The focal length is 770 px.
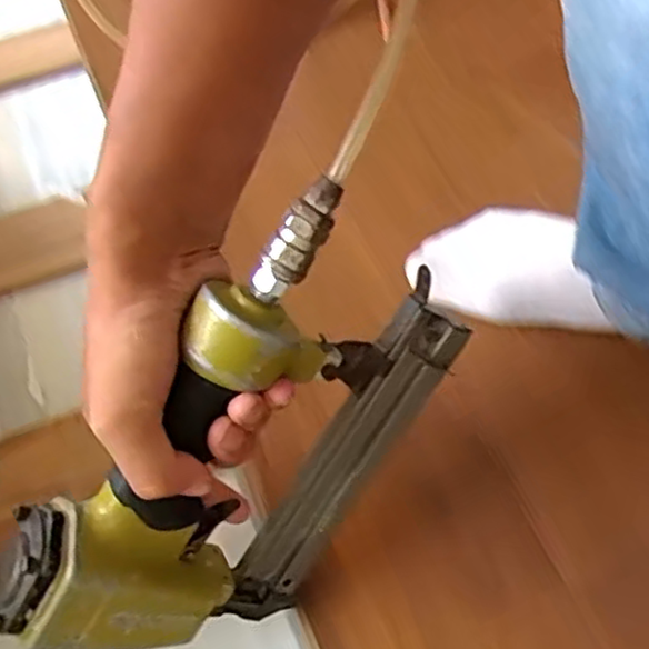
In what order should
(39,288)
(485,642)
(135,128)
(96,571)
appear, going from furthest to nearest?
(39,288) → (485,642) → (96,571) → (135,128)

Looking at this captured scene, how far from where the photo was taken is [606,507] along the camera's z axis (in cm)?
47.4

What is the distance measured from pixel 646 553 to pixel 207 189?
33.7 centimetres

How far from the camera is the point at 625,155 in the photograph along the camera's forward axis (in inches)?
13.66

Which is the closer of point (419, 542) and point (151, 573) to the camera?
point (151, 573)

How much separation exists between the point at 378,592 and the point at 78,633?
0.180 meters

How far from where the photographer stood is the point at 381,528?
19.11 inches

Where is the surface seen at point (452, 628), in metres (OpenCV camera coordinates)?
(0.078, 0.184, 0.460)

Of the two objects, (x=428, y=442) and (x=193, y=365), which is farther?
(x=428, y=442)

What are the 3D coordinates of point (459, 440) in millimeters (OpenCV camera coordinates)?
(90, 77, 506)

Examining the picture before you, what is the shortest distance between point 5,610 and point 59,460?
0.189 meters

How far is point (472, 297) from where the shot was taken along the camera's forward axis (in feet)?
1.807

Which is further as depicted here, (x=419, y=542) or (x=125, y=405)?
(x=419, y=542)

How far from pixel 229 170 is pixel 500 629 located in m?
0.309

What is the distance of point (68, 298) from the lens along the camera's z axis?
63.5 centimetres

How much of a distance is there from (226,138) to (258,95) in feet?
0.080

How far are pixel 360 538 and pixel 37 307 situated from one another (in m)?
0.328

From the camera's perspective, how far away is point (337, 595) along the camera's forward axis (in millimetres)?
474

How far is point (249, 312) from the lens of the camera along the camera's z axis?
354 millimetres

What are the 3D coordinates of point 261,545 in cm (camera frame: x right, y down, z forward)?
(-3.5, 12.5, 44.0)

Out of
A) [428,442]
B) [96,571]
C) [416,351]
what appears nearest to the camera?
[96,571]

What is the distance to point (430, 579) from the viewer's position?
47.2 cm

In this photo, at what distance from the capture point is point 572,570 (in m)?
0.458
